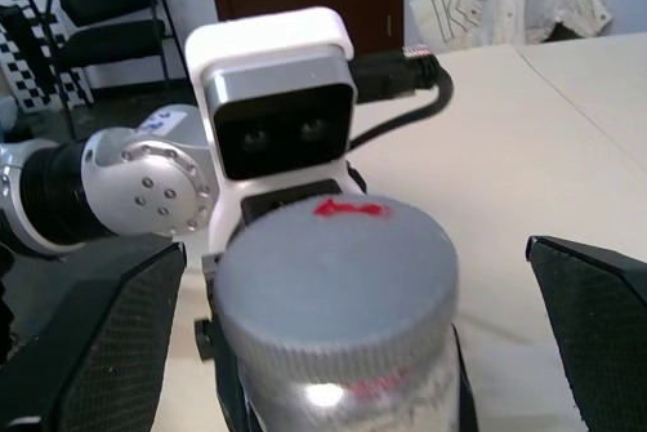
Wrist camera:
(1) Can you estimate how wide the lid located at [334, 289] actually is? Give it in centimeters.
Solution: Maybe 4.9 cm.
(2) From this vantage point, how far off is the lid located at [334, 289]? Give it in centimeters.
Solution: Approximately 9.7 cm.
